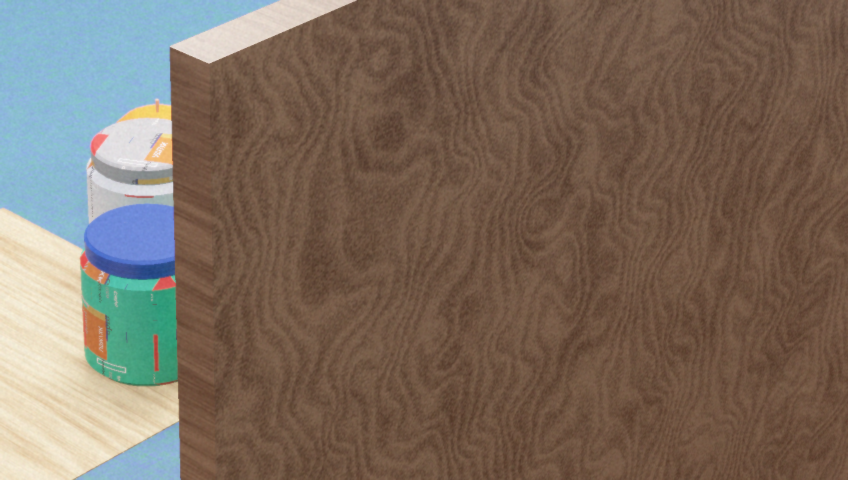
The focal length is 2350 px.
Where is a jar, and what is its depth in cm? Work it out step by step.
Pixel: (130, 295)
Endpoints: (126, 206), (130, 384)
Size in pixels = sqrt((130 - 126)**2 + (384 - 206)**2) = 178 px
Actual size ~ 12.3 cm
Distance = focal length * actual size / size in pixels = 2350 * 12.3 / 178 = 162.4 cm
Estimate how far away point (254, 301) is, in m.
0.888
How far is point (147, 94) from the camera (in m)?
2.006
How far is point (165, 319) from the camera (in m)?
1.582
